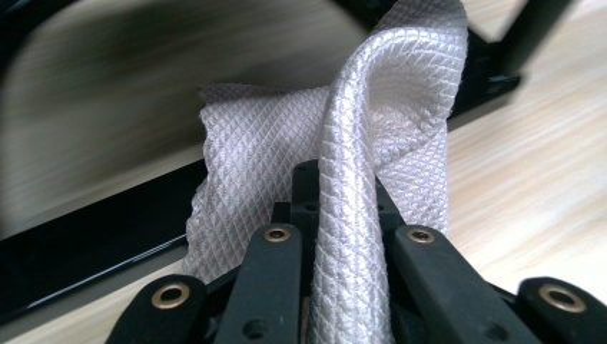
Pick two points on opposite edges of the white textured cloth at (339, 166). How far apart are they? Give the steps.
Real span ≈ 9.1 cm
Edge pixels: (204, 151), (446, 178)
Apparent span = √((446 - 204)² + (178 - 151)²) = 244 px
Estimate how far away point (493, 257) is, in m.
0.111
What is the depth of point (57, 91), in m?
0.152
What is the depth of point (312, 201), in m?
0.086
